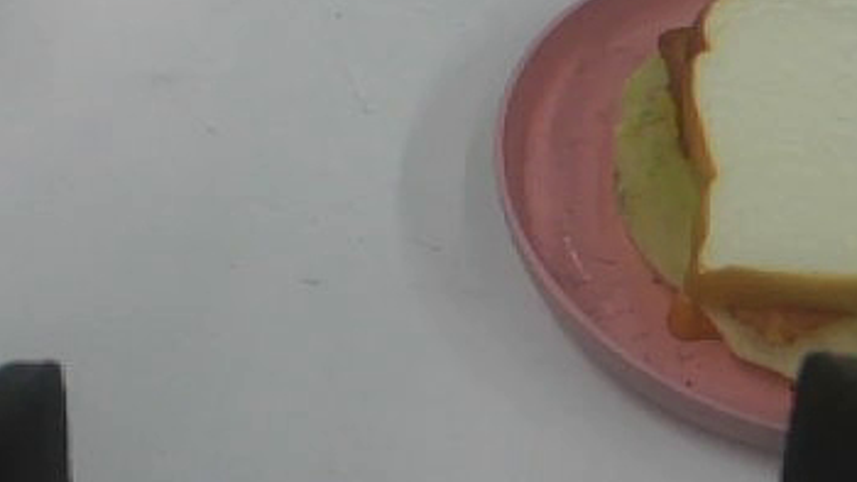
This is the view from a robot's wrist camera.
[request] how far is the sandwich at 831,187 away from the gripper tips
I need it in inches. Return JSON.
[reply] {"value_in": 11.4}
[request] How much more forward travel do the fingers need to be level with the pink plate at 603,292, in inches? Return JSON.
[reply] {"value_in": 10.3}
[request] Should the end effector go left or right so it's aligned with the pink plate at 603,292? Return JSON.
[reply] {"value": "right"}
